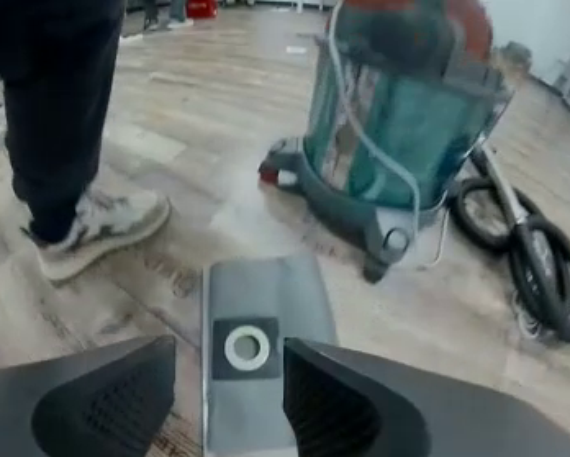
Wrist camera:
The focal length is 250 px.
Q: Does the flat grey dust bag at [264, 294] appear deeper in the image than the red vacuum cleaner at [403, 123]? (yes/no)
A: Yes
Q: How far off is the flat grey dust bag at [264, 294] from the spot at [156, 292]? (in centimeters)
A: 18.6
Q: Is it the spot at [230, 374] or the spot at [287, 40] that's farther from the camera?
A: spot at [287, 40]
